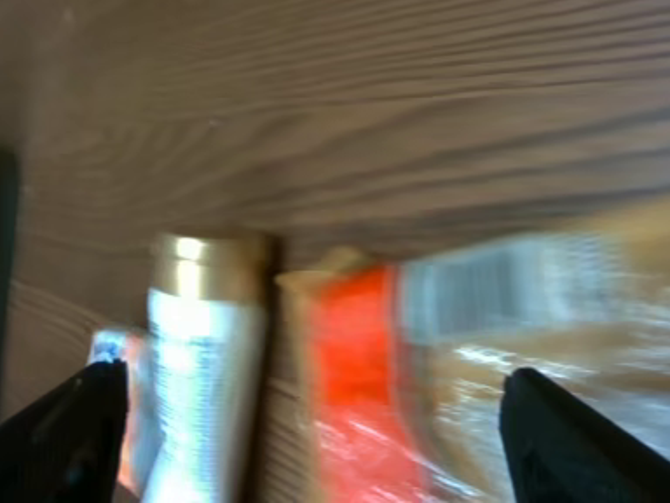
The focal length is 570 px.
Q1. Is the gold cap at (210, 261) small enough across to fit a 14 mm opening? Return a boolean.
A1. false

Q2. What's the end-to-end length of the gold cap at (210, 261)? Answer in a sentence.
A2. I'd say 48 mm.

